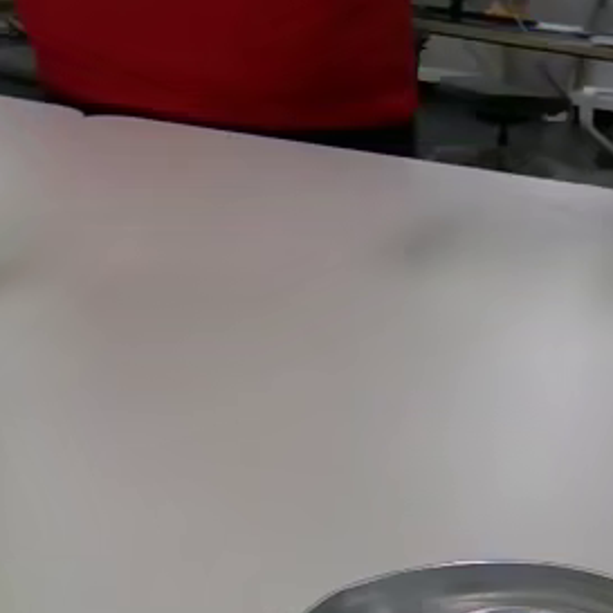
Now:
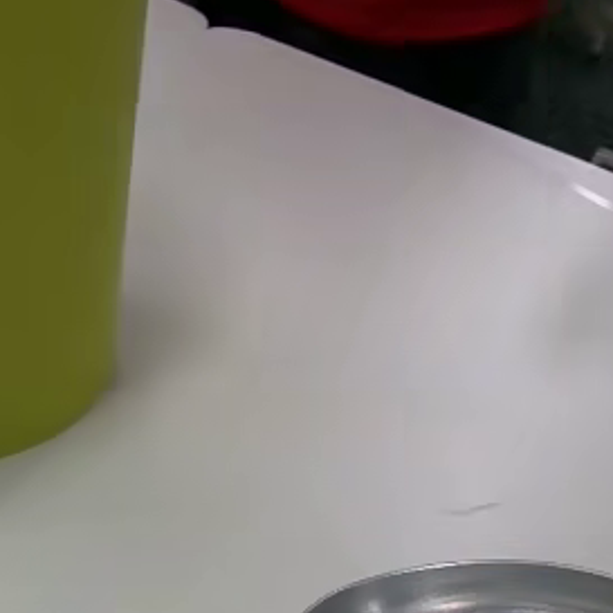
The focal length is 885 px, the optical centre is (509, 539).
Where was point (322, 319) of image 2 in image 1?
[157, 257]
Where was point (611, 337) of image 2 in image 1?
[461, 253]
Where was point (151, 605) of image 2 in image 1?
out of view
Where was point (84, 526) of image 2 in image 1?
out of view
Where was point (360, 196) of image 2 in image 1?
[213, 189]
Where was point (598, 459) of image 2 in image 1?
[435, 322]
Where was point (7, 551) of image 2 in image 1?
out of view
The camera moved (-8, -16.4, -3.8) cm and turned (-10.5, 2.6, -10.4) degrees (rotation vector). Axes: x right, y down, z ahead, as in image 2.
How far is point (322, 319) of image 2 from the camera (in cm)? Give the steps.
Match in image 1: (157, 257)
Lens distortion: small
With the camera's turn undone = (157, 257) rotated by (10.5, -2.6, 10.4) degrees = (155, -14)
Shift in y = -14 - 319 = -333 px
Pixels from centre = -14 - 539 = -553 px
Depth = (focal length * move down - pixels from centre * move ahead) / shift = (885 * (-16.4) - (-553) * (-3.8)) / (-333) = (-14514 - 2101.4) / (-333) = -16615.4 / (-333) = 49.9 cm
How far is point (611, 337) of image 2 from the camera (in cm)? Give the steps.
Match in image 1: (461, 253)
Lens distortion: small
With the camera's turn undone = (461, 253) rotated by (10.5, -2.6, 10.4) degrees = (488, 52)
Shift in y = 52 - 337 = -285 px
Pixels from centre = 52 - 539 = -487 px
Depth = (focal length * move down - pixels from centre * move ahead) / shift = (885 * (-16.4) - (-487) * (-3.8)) / (-285) = (-14514 - 1850.6) / (-285) = -16364.6 / (-285) = 57.4 cm
